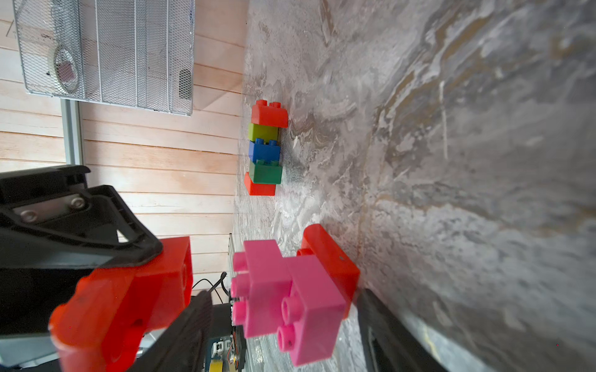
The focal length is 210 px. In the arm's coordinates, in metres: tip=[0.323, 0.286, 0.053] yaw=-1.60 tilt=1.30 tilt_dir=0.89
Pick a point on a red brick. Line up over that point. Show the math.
Red brick: pixel (329, 258)
Spot straight below the gripper: (287, 302)
Gap right in the image ≈ -0.011 m (measured in the arm's xy plane; from this camera angle, the point appears right of the landing spot)
Gap up in the image ≈ 0.015 m
Image right, in the arm's axes = (cos(yaw), sin(yaw)) = (cos(-1.60), sin(-1.60)) = (-0.029, -1.000)
Image up, in the arm's axes = (-sin(yaw), cos(yaw)) = (1.000, -0.029)
Move = gap right × image right + gap up × image up = -0.011 × (-0.029, -1.000) + 0.015 × (1.000, -0.029) = (0.015, 0.011) m
Target = tip + move = (0.323, 0.286) + (0.015, 0.011) = (0.338, 0.297) m
Distance to move = √(0.015² + 0.011²) = 0.019 m
Lined up already (within 0.02 m)? 0.019 < 0.02, so yes
